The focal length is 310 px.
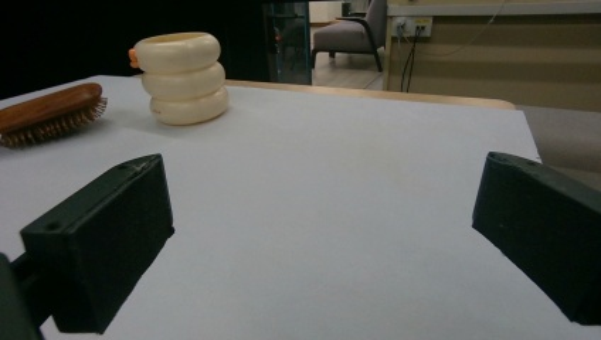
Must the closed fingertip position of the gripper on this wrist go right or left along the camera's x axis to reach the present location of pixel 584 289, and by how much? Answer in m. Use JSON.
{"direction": "right", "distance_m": 0.049}

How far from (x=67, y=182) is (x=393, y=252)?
299 millimetres

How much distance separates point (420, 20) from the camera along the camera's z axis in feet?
4.462

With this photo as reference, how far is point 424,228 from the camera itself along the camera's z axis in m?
0.205

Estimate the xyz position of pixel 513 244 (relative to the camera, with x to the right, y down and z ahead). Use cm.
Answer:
(5.5, 1.9, 7.9)

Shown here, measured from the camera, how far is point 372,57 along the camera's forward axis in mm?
4013

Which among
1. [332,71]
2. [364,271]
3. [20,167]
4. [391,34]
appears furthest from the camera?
[332,71]

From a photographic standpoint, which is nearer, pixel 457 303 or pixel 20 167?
pixel 457 303

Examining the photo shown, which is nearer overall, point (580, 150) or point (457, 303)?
point (457, 303)

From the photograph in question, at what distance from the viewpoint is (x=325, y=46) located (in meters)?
3.430

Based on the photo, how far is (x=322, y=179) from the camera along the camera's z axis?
268 mm

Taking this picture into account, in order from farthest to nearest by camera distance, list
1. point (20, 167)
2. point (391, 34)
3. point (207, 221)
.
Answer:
point (391, 34)
point (20, 167)
point (207, 221)

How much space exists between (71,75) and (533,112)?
8.543 ft

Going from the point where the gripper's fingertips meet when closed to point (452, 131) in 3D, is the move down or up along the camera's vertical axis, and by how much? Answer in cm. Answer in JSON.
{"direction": "up", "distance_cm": 4.8}

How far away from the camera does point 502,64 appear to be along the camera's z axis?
4.261 feet

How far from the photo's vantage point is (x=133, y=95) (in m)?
0.532

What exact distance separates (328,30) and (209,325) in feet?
11.736

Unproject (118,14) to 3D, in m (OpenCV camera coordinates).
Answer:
(-0.716, -0.611, 1.204)

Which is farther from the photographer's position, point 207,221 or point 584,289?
point 207,221

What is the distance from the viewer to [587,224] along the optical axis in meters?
0.061

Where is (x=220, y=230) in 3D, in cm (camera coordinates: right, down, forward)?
(-5.6, 4.3, 21.8)

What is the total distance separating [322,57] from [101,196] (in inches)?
173.83

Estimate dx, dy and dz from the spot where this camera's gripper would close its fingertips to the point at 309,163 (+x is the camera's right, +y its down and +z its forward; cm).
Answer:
(0.0, -1.2, 17.9)

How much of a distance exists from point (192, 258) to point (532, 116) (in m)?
2.445

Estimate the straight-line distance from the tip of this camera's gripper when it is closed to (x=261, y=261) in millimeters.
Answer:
99

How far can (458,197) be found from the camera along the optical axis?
23.1 cm

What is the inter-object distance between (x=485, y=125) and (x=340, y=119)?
0.161m
